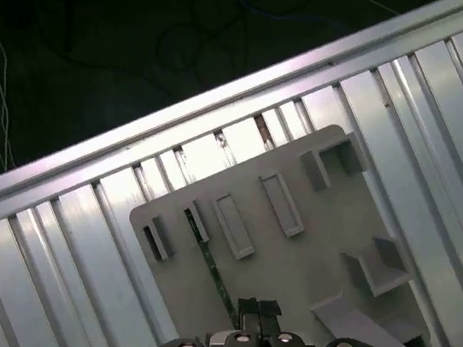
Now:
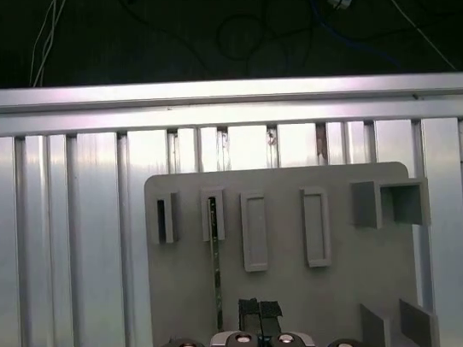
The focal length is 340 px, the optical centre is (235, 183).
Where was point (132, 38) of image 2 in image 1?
[81, 84]
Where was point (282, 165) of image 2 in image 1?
[237, 161]
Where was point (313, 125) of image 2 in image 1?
[251, 119]
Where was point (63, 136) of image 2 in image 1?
[47, 202]
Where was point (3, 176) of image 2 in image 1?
[9, 253]
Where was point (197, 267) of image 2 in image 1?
[197, 270]
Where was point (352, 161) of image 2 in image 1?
[295, 137]
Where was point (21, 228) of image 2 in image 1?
[40, 290]
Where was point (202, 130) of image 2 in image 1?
[161, 156]
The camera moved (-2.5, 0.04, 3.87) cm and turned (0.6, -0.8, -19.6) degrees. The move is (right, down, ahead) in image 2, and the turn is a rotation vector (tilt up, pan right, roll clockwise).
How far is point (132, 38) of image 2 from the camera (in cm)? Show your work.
Match in image 1: (81, 84)
Lens distortion: small
Corrected for the turn = (81, 84) rotated by (-0.6, 0.8, 19.6) degrees = (128, 44)
Disparity in y = 44 − 38 = 6 px, too small to triangulate
Depth ≈ 110.3 cm
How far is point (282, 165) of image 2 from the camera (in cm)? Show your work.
Match in image 1: (237, 161)
Lens distortion: small
Corrected for the turn = (237, 161) rotated by (-0.6, 0.8, 19.6) degrees = (248, 167)
Disparity in x = 248 − 282 = -34 px
Pixels from centre = 248 − 235 = 13 px
Depth = (focal length × move right − pixels from centre × move ahead) ÷ disparity = (340 × (-2.5) − 13 × 3.87) ÷ (-34) = (-850 − 50.31) ÷ (-34) = -900.31 ÷ (-34) = 26.5 cm
